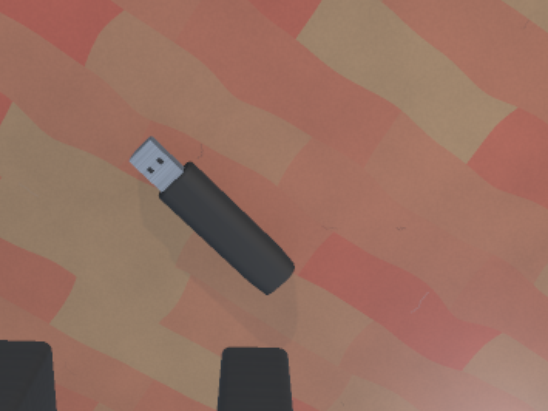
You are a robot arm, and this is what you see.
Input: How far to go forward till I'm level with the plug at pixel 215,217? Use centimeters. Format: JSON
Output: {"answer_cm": 9.3}
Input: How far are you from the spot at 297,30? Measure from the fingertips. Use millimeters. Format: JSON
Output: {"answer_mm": 113}
